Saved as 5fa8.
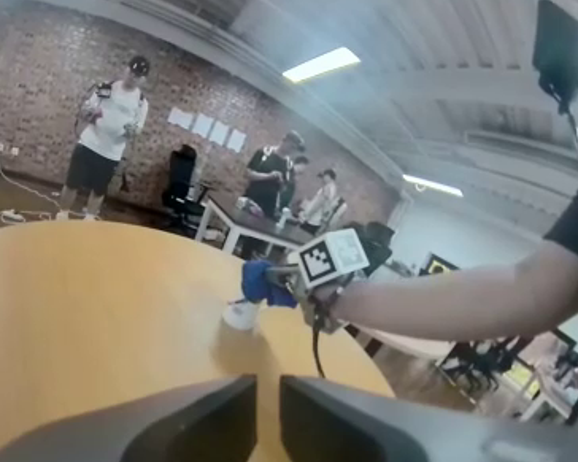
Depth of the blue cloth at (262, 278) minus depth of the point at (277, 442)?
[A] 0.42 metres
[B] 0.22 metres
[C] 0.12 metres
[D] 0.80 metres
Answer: B
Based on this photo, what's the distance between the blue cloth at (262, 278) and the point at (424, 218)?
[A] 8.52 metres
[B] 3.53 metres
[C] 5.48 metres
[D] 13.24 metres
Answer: C
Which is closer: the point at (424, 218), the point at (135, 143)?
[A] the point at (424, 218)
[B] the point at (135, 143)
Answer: B
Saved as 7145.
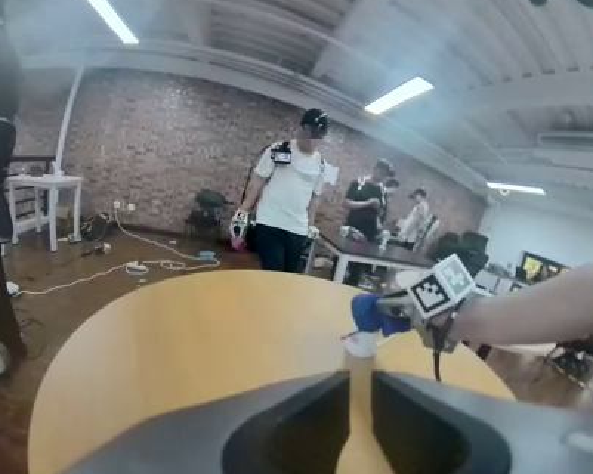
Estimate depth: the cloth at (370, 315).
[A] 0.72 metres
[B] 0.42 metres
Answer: B
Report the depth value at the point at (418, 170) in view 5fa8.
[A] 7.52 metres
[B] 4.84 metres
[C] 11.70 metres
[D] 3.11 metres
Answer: B
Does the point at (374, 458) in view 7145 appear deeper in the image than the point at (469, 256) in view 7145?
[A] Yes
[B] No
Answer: B
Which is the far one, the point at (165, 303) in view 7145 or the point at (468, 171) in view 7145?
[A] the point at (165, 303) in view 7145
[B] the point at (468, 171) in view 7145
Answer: B
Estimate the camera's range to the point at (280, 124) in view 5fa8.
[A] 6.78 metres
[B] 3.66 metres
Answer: B
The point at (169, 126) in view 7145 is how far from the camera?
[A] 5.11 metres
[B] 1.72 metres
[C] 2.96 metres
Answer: C
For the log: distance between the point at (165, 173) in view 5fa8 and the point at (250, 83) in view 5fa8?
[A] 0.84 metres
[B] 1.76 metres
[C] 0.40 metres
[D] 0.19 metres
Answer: B
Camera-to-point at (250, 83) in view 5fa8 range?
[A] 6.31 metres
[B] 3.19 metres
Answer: B
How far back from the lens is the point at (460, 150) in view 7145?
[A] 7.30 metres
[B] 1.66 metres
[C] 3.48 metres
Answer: C
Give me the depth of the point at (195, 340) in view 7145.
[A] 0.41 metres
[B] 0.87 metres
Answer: A
